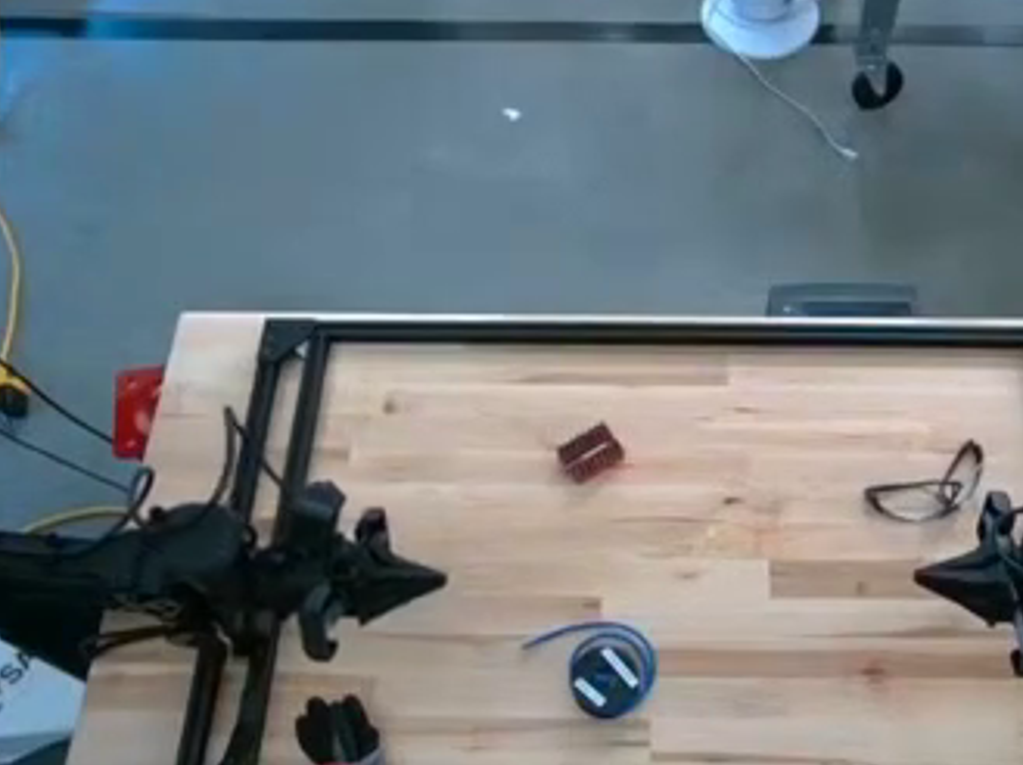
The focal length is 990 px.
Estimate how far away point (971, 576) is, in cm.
87.0
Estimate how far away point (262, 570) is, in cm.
85.1
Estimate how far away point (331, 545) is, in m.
0.873
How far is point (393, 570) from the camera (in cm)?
86.5
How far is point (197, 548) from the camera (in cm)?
78.1
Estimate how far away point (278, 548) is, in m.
0.867
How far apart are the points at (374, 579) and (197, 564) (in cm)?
14.1
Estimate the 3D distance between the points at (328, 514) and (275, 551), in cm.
7.6
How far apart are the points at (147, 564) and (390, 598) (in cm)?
21.0
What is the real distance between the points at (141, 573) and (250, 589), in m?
0.096
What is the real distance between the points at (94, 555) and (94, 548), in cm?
0.6
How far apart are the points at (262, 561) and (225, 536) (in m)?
0.069
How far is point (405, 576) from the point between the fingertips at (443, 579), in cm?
3.3
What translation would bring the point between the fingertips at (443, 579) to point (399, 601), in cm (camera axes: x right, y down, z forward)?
-3.7, 1.8, -0.7
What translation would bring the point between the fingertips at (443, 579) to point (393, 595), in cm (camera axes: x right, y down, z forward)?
-4.2, 1.3, -0.8
